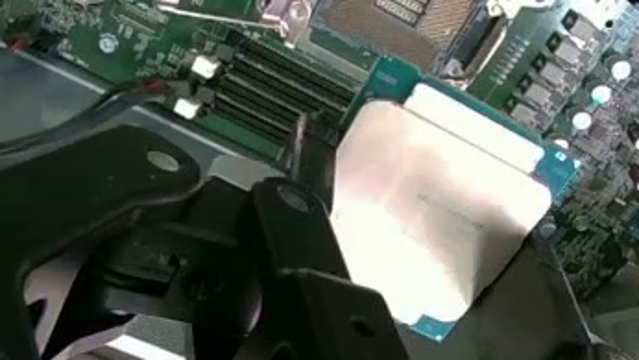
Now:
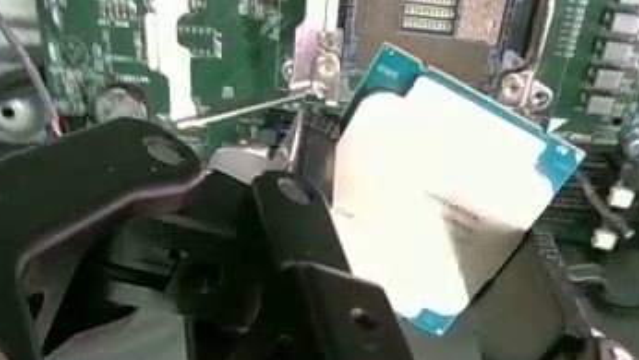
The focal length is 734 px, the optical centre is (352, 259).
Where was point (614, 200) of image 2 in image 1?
hidden
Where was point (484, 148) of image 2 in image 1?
moved
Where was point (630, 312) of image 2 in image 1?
hidden
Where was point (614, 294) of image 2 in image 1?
hidden
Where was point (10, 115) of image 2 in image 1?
out of view
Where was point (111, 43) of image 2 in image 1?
out of view
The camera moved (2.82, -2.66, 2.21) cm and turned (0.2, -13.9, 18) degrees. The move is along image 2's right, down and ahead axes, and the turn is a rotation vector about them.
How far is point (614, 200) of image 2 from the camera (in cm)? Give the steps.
In image 1: hidden, so can't triangulate
Estimated depth ≈ 28.2 cm
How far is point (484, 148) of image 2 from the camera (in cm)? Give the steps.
In image 1: it moved, so can't triangulate
Estimated depth ≈ 14.3 cm
